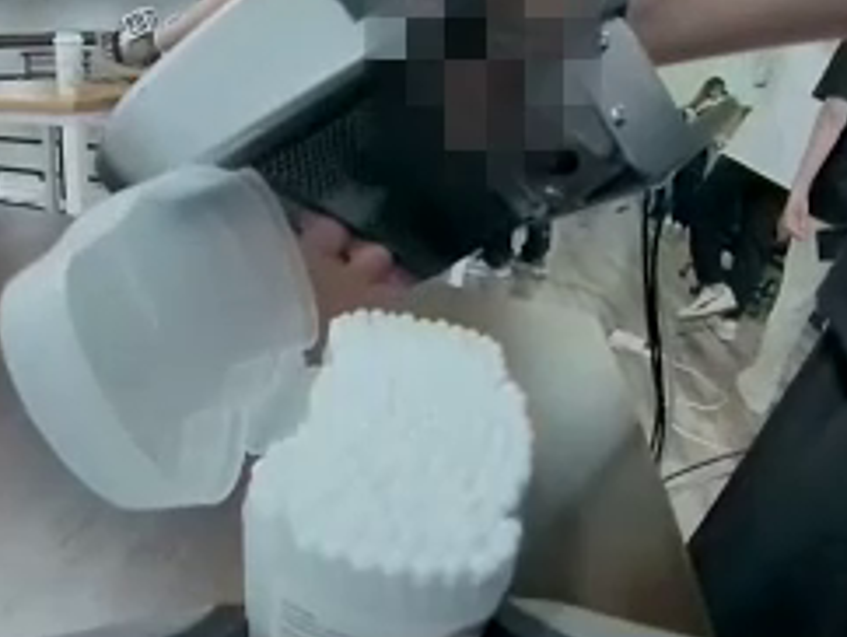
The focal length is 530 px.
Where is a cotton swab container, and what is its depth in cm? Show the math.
Location: (386, 530)
Edge pixels: (242, 510), (512, 568)
Size in pixels = sqrt((512 - 242)^2 + (568 - 510)^2) = 276 px
True size ≈ 4.6 cm
Distance from the camera = focal length * true size / size in pixels = 530 * 4.6 / 276 = 8.8 cm
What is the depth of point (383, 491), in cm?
8.5
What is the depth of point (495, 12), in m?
0.112
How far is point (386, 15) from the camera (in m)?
0.103
